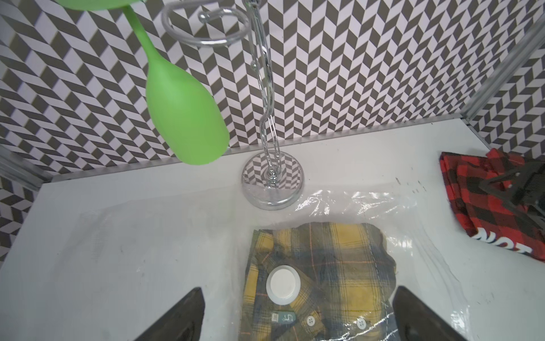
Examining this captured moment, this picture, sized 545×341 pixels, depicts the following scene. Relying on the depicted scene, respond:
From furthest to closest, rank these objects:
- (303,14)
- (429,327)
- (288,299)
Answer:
(303,14) > (288,299) > (429,327)

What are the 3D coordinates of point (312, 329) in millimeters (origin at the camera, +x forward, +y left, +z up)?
(269, -42, -200)

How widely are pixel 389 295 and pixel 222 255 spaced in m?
0.283

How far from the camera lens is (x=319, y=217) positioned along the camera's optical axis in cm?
40.7

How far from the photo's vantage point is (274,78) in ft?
1.298

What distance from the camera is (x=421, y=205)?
1.405ft

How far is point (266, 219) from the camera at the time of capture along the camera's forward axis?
0.404 m

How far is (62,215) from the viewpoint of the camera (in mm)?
403

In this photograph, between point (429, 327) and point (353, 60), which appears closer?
point (429, 327)

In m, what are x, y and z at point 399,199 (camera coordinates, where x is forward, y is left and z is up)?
(0.434, -0.265, -0.046)

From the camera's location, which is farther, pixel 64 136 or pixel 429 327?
pixel 64 136

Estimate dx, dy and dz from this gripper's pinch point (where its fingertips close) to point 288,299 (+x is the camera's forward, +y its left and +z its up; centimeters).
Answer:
(18.3, -0.9, -11.5)

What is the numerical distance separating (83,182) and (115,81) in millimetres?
271

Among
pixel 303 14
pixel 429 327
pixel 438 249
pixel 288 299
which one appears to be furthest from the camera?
pixel 438 249

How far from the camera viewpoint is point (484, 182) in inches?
16.47

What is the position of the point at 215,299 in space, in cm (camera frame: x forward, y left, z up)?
(32.8, 11.6, -19.6)

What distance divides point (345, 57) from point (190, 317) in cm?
45.7

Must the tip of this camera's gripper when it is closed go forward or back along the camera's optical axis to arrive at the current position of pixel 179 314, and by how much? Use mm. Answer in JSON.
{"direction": "back", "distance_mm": 24}

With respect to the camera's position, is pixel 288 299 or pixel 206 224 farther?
pixel 206 224

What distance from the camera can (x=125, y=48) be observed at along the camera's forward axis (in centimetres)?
29.7

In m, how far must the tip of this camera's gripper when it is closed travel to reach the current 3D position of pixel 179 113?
0.196

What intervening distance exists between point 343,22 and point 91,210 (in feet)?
2.031

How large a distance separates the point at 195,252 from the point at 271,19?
1.360 feet

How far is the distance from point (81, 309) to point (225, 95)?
1.435 ft

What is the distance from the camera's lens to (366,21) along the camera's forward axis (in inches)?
13.74

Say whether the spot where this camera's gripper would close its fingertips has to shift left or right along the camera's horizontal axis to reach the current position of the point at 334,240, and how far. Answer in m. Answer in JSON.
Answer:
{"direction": "right", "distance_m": 0.088}

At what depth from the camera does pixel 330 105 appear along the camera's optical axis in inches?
18.77
